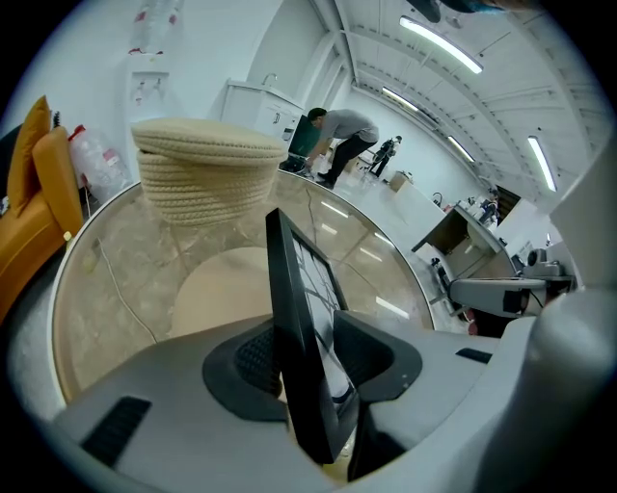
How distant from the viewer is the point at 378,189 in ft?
11.298

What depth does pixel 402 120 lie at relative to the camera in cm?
354.9

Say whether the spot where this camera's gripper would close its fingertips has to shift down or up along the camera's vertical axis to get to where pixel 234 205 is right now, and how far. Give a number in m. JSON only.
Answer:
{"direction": "up", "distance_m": 0.100}

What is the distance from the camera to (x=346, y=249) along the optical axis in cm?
42.6

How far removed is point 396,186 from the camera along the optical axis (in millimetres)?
4632

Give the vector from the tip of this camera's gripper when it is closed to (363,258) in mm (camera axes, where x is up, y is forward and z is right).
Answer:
(9, 286, 145)

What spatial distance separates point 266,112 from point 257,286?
1633 mm

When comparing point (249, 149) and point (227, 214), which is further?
point (227, 214)

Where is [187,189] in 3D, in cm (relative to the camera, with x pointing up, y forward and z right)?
(5.6, 12.0, -12.6)

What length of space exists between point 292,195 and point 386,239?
11.56 inches

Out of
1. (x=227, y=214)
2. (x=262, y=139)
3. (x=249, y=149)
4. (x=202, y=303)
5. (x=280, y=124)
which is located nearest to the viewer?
(x=249, y=149)

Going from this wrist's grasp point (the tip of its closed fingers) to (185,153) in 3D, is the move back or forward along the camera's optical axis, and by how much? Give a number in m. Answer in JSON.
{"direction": "back", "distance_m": 0.021}

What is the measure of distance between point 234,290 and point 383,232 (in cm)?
44.0

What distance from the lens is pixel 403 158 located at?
4269mm

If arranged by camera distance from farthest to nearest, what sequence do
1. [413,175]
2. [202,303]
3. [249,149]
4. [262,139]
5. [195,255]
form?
[413,175] > [195,255] > [202,303] > [262,139] > [249,149]

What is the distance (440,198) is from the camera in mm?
2627

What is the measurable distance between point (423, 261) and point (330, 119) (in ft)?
6.634

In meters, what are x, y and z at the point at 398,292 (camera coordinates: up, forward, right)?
(-0.118, 0.307, 0.212)

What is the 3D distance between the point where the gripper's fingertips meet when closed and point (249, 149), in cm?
15.2

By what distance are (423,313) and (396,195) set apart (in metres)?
3.842

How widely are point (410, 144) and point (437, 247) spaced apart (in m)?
4.679

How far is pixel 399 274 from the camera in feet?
1.062

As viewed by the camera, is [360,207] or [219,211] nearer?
[219,211]

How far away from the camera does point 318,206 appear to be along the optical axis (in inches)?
17.06

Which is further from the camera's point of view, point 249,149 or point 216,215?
point 216,215

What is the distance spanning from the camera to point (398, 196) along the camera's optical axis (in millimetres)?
3149

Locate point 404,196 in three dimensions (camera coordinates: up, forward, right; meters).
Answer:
(1.041, 2.872, 2.136)
